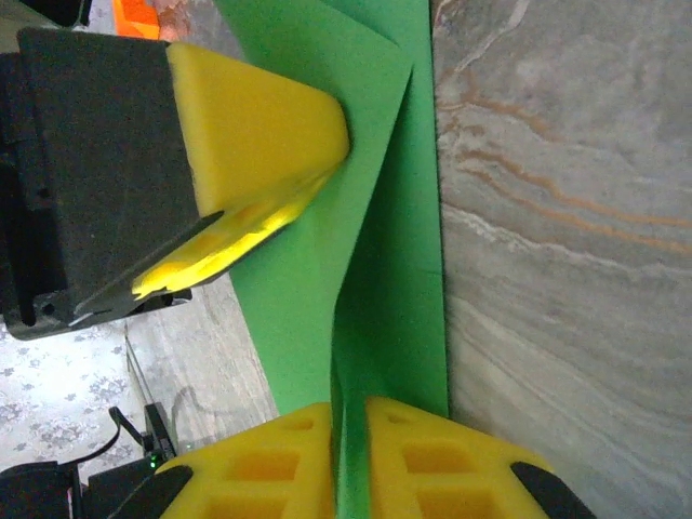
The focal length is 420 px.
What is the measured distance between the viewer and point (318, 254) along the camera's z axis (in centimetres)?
11.8

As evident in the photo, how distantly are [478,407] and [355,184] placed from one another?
0.06 metres

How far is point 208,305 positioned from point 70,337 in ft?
1.61

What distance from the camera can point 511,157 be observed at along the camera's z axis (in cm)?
6.8

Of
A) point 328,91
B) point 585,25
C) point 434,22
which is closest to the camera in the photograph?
point 585,25

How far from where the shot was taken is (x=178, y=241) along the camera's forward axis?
0.09 meters

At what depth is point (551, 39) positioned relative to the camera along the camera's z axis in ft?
0.20

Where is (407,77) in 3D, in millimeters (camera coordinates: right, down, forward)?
(12, -36, 83)

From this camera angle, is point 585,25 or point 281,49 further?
point 281,49

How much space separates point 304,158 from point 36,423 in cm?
70.1

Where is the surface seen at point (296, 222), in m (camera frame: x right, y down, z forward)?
(-0.015, -0.011, 0.126)

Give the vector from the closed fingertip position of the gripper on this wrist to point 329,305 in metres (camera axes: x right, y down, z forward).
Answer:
(-0.006, -0.023, 0.020)

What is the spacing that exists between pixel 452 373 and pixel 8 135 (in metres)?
0.11

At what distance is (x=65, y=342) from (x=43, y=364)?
0.127 feet

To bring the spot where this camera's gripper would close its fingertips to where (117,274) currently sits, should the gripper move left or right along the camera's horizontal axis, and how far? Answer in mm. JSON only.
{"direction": "left", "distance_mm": 47}

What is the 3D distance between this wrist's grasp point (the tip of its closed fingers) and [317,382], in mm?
33

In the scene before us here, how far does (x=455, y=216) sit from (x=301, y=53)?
62 millimetres

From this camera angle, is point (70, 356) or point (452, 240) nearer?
point (452, 240)

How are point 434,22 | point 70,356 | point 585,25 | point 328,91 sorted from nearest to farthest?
point 585,25 < point 434,22 < point 328,91 < point 70,356

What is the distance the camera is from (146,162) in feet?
0.27

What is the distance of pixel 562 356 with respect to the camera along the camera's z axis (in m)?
0.06

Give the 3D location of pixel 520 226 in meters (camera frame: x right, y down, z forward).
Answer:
(0.028, -0.005, 0.068)

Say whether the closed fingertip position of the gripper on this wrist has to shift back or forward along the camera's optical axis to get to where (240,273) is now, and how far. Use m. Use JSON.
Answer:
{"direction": "forward", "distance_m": 0.068}

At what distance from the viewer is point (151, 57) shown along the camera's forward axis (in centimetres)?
8.2

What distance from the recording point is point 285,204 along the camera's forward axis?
0.11 metres

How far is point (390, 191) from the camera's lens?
0.297 ft

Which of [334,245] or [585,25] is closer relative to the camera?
[585,25]
